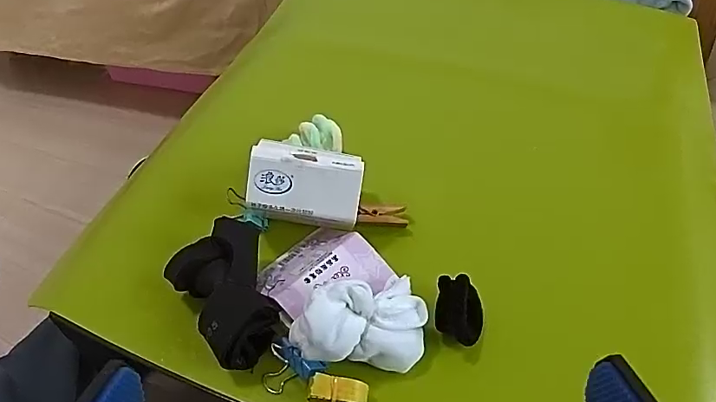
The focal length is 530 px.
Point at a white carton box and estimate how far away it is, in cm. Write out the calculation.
Pixel: (307, 184)
Edge pixels: (249, 174), (359, 195)
Apparent size = √((359 − 249)² + (195 − 174)²) = 112 px
Real size ≈ 6.3 cm
Depth = focal length × real size / apparent size = 530 × 6.3 / 112 = 29.8 cm
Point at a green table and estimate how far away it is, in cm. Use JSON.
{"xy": [491, 88], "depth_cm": 43.8}
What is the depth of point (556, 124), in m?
0.404
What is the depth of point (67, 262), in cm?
33.7
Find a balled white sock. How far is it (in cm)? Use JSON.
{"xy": [361, 327], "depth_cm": 24.8}
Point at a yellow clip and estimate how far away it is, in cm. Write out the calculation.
Pixel: (340, 392)
Edge pixels: (306, 389), (368, 397)
Apparent size = √((368 − 306)² + (397 − 389)²) = 63 px
Real size ≈ 3.0 cm
Depth = focal length × real size / apparent size = 530 × 3.0 / 63 = 25.2 cm
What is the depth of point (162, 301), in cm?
30.4
